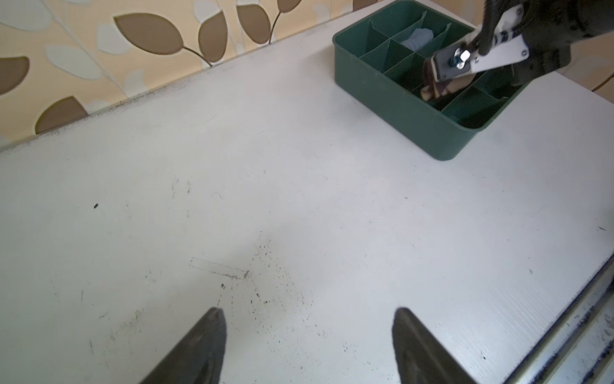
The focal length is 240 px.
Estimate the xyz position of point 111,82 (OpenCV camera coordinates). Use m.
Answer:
(-0.407, -0.213, 0.487)

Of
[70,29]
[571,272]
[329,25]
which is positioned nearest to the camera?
[571,272]

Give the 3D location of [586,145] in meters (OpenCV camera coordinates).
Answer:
(0.504, -0.079, 0.411)

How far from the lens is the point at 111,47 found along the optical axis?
44.9 centimetres

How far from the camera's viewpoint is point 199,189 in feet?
1.281

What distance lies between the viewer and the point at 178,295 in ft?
1.037

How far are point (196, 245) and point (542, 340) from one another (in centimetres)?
46.4

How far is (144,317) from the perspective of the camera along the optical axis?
1.003 feet

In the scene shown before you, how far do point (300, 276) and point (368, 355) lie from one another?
0.118m

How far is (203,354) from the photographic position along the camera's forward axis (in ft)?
0.251

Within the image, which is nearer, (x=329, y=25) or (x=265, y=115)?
(x=265, y=115)

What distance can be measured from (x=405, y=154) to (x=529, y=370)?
304mm

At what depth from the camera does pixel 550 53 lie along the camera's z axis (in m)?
0.257

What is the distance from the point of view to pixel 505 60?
260 millimetres

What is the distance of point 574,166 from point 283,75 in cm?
56.4

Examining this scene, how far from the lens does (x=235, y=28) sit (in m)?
0.542

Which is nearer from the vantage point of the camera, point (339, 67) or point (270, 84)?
point (339, 67)

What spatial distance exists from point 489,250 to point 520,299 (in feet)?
0.206

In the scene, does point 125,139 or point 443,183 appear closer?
point 443,183

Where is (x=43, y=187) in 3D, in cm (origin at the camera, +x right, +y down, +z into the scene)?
(-44.6, -0.8, 40.1)

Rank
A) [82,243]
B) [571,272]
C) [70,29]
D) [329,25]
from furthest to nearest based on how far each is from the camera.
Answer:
1. [329,25]
2. [70,29]
3. [82,243]
4. [571,272]

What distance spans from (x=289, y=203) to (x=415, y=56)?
0.355m

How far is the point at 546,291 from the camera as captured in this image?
12.02 inches
